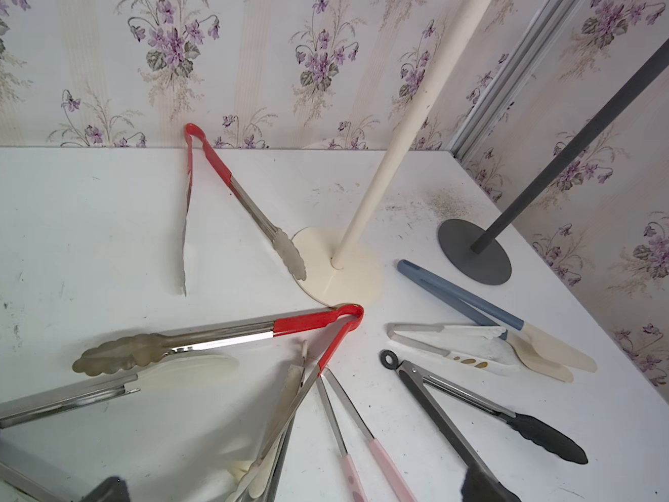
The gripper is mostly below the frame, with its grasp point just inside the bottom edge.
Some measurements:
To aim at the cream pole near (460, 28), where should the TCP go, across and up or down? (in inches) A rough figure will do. Needs 5 inches right and 6 inches up to point at the cream pole near (460, 28).
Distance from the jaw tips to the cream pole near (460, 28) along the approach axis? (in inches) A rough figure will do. Estimated 10 inches.
